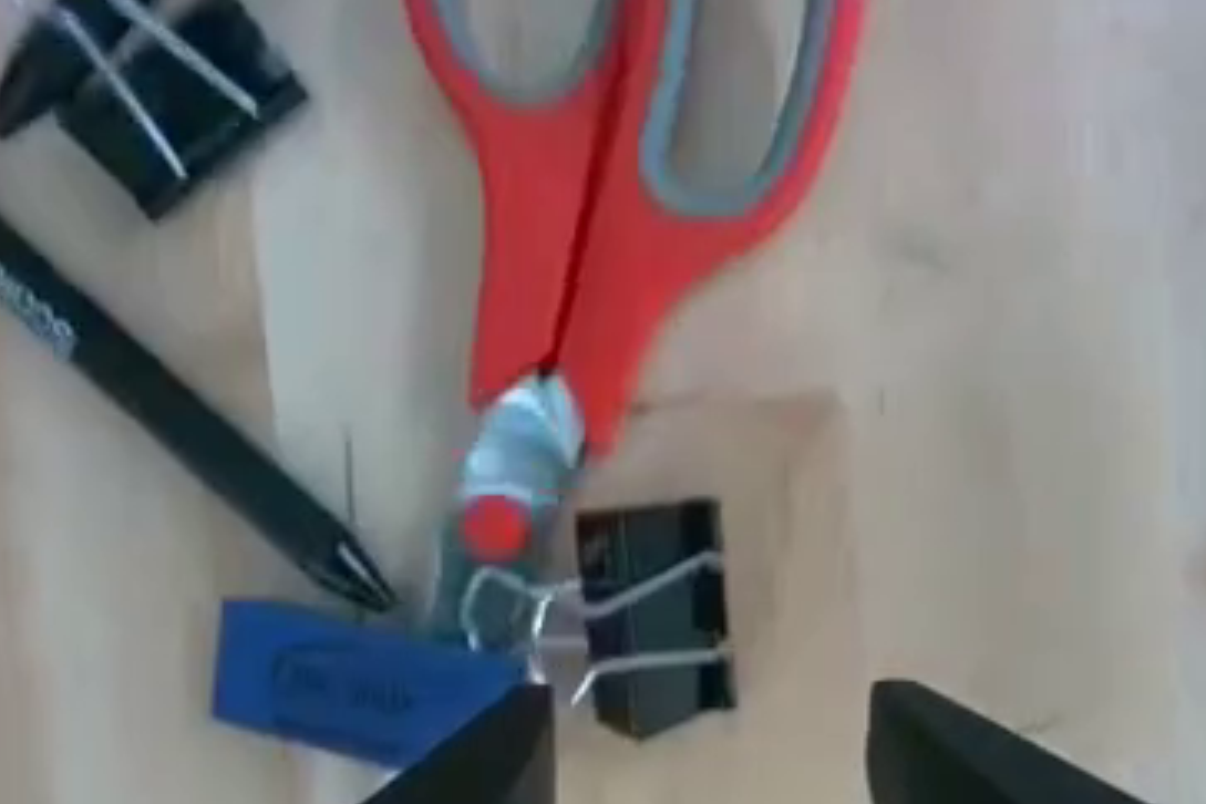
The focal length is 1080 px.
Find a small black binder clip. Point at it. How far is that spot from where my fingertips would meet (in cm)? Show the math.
Where the fingertips would meet: at (738, 740), depth ≈ 10.9 cm
Small black binder clip: at (656, 622), depth ≈ 15.8 cm
Ahead = object depth - fingertip depth = 15.8 - 10.9 = 4.9 cm
Right of the fingertips ≈ -0.7 cm
Down from the fingertips ≈ -0.9 cm
Straight-line distance = √(ahead² + right² + down²) = √(4.9² + (-0.7)² + (-0.9)²) = 5.0 cm
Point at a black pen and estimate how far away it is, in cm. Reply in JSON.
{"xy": [44, 310], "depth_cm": 16.7}
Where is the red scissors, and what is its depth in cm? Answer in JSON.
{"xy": [609, 164], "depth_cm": 15.8}
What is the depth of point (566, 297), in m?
0.163
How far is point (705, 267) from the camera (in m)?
0.159
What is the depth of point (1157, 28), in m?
0.162
